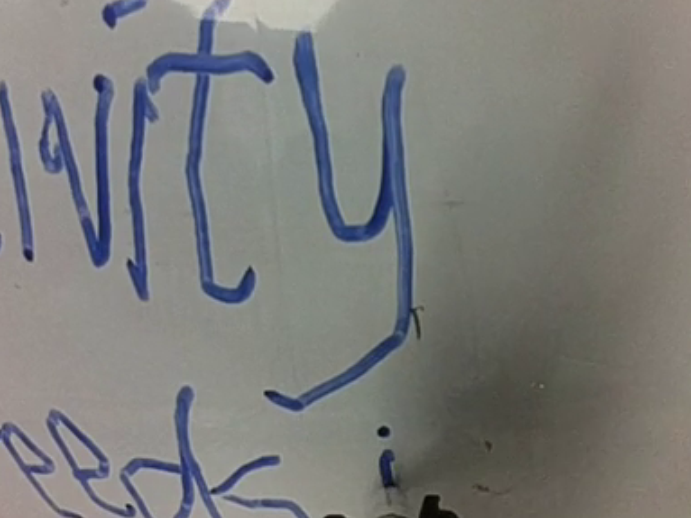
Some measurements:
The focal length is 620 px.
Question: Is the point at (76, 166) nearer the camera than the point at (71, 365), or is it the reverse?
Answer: Depth-wise, of the point at (76, 166) and the point at (71, 365), the nearer is the point at (76, 166).

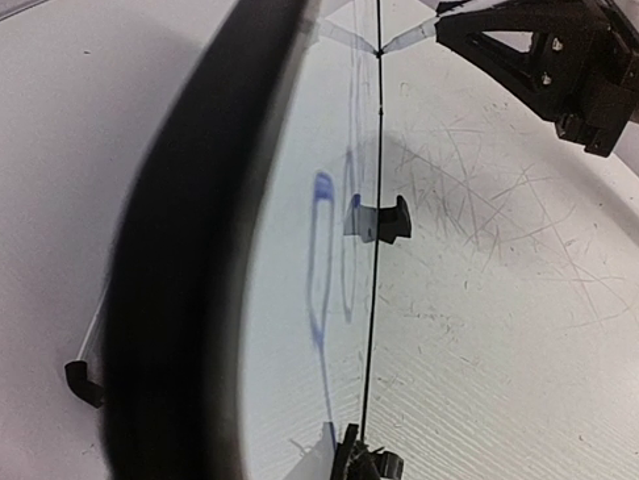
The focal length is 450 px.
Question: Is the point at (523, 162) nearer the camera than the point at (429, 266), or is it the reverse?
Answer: Depth-wise, of the point at (523, 162) and the point at (429, 266), the nearer is the point at (429, 266).

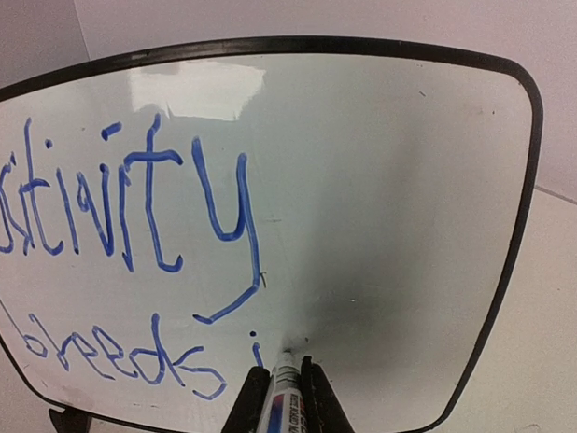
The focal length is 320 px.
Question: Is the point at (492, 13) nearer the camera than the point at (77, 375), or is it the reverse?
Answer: Depth-wise, of the point at (492, 13) and the point at (77, 375), the nearer is the point at (77, 375).

